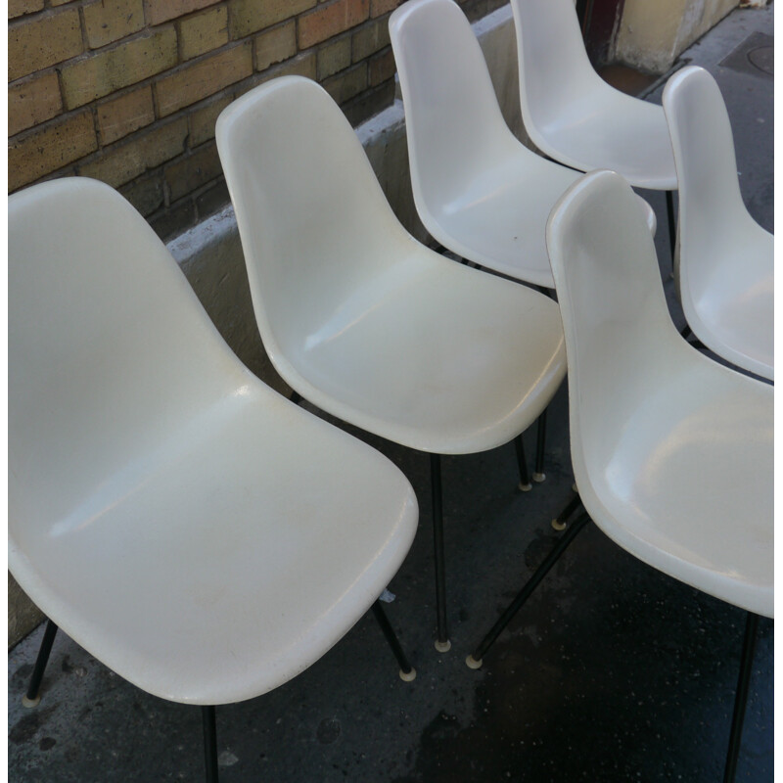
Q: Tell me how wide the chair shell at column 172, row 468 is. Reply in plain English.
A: About 1.2 ft.
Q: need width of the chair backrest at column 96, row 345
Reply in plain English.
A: roughly 1.2 ft
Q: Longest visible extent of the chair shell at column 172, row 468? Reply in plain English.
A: My estimate is 2.1 ft.
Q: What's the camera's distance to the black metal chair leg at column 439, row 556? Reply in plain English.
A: Maybe 5.6 ft.
